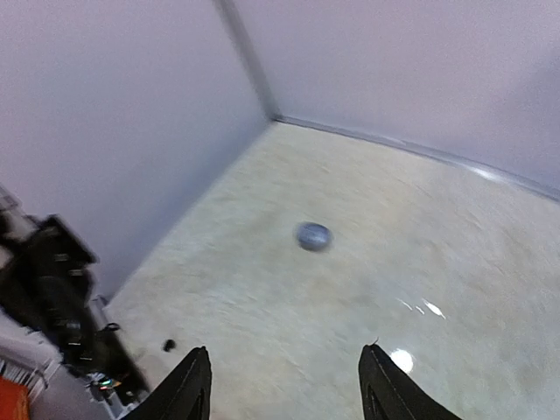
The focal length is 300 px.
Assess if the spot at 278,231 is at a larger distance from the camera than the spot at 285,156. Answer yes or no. no
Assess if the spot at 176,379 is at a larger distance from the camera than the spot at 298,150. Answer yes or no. no
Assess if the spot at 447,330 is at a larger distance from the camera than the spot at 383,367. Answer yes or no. yes
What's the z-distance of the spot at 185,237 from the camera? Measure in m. 0.679
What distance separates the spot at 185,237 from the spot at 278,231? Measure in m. 0.236
